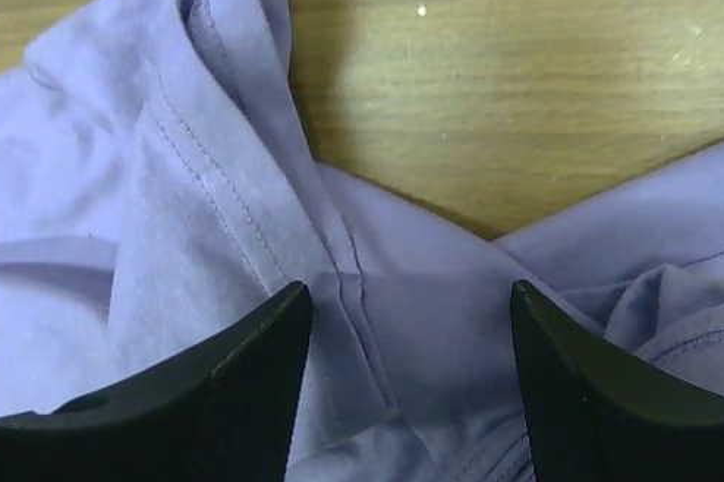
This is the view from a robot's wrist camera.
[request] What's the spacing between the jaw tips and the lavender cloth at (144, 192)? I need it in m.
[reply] The gap is 0.07 meters.
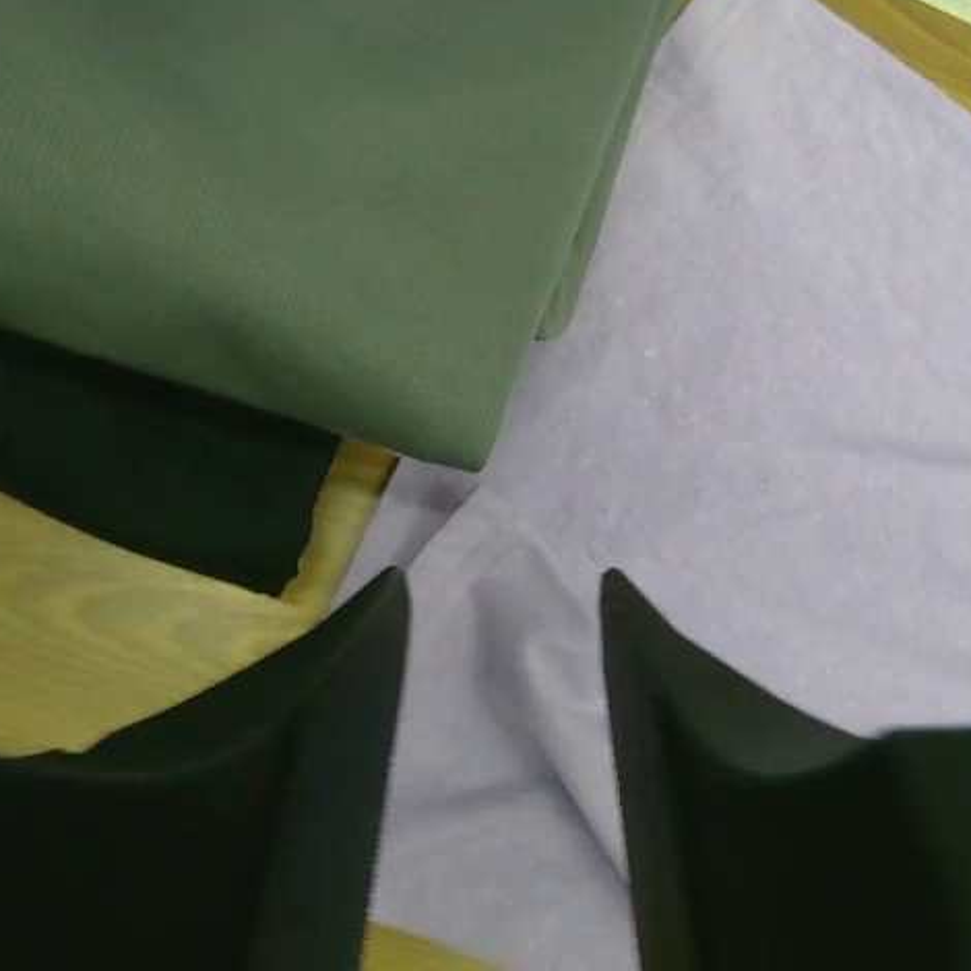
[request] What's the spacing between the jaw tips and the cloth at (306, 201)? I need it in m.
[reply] The gap is 0.09 meters.
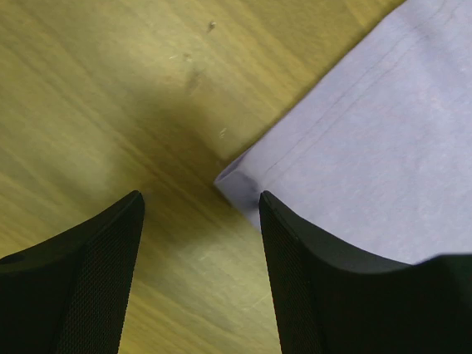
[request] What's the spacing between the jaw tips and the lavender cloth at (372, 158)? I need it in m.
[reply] The gap is 0.09 meters.
